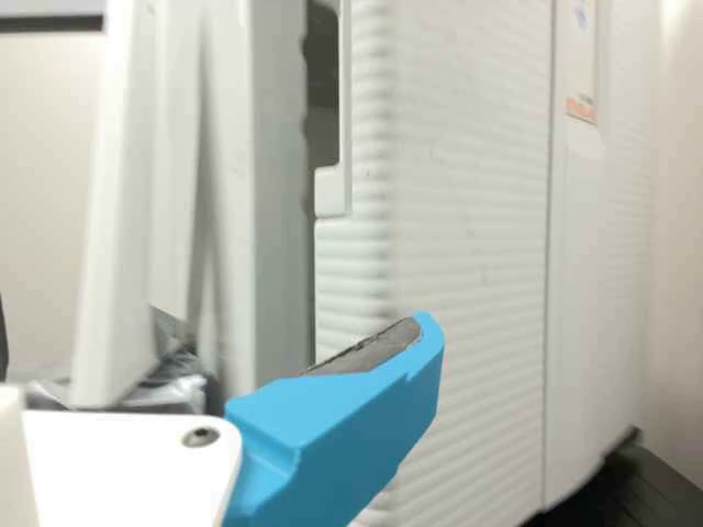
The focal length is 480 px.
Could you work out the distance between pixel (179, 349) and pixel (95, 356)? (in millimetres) The distance is about 95 millimetres.
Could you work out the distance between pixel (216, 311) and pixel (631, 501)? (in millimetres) The distance is about 336 millimetres.
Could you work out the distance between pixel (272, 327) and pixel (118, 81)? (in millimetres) The distance is about 164 millimetres.
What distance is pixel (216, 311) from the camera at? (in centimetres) I'd say 30.1 centimetres.
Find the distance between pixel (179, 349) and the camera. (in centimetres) 33.6 centimetres from the camera.
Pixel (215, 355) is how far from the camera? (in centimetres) I'd say 30.4 centimetres.
